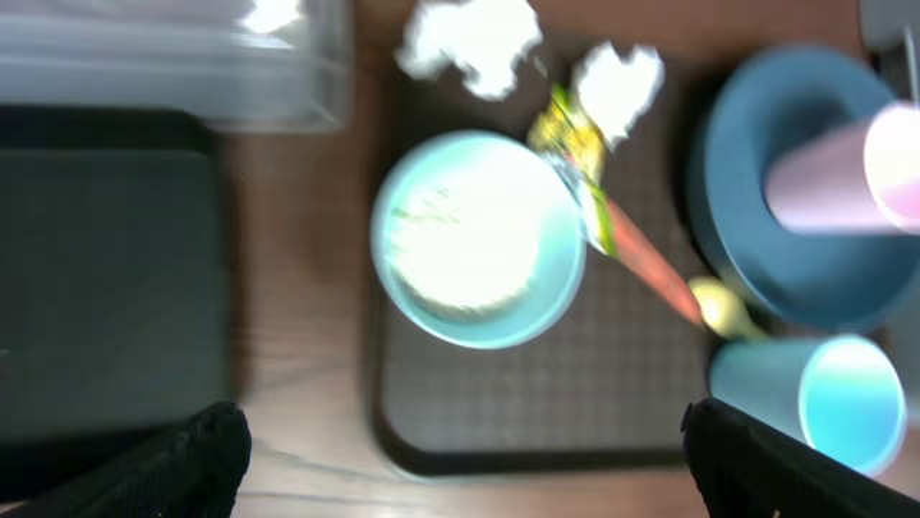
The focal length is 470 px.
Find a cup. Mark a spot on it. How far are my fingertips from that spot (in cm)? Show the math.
Where the fingertips would meet: pixel (458, 426), depth ≈ 9.5 cm
Cup: pixel (841, 189), depth ≈ 29.6 cm
Forward = object depth − fingertip depth = 29.6 − 9.5 = 20.1 cm
Right of the fingertips ≈ 24.4 cm
Down from the fingertips ≈ -7.9 cm
Straight-line distance = √(forward² + right² + down²) = √(20.1² + 24.4² + (-7.9)²) = 32.6 cm
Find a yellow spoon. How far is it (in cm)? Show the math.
Position in the image: (726, 317)
Edges: (698, 278), (742, 337)
Apparent size = √((742 − 698)² + (337 − 278)²) = 74 px
Actual size ≈ 5.7 cm
Depth = focal length × actual size ÷ apparent size = 470 × 5.7 ÷ 74 = 36.2 cm
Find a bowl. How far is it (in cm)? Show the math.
Position in the image: (465, 151)
Edges: (477, 131), (477, 347)
Apparent size = 347 − 131 = 216 px
Actual size ≈ 12.2 cm
Depth = focal length × actual size ÷ apparent size = 470 × 12.2 ÷ 216 = 26.5 cm
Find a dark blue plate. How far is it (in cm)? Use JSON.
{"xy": [831, 281], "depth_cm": 35.8}
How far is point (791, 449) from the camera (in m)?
0.068
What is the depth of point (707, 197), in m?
0.306
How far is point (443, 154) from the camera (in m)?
0.271
